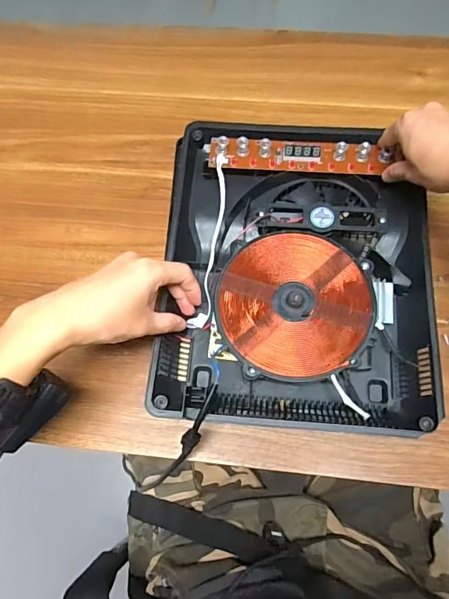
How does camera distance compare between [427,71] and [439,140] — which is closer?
[439,140]

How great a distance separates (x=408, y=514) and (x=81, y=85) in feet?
2.41

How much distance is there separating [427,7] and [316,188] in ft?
7.14

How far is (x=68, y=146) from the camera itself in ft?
1.95

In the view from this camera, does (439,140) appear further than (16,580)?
No

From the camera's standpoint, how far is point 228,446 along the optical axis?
445 millimetres

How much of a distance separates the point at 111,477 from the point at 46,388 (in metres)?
0.39

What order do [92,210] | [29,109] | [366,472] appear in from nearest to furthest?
1. [366,472]
2. [92,210]
3. [29,109]

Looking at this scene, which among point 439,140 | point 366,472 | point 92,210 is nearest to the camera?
point 439,140

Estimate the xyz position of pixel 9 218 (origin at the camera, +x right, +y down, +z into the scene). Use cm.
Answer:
(-27.0, -10.2, 55.1)

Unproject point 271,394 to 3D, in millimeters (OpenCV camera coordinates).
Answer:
(47, 97, 439)

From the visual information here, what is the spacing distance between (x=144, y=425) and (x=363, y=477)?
0.757 feet

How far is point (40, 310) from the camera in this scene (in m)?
0.34

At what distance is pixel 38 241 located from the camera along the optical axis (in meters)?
0.54

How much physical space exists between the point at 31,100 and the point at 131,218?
239 mm

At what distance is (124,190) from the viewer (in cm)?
56.4

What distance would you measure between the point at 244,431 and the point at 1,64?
0.61 m

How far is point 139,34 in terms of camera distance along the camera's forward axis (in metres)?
0.68

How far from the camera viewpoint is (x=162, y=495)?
579mm

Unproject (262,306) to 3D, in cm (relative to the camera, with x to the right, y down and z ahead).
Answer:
(3.8, 0.7, 44.0)

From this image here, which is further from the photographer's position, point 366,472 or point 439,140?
point 366,472

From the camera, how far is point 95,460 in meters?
0.69

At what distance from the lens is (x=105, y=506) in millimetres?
676
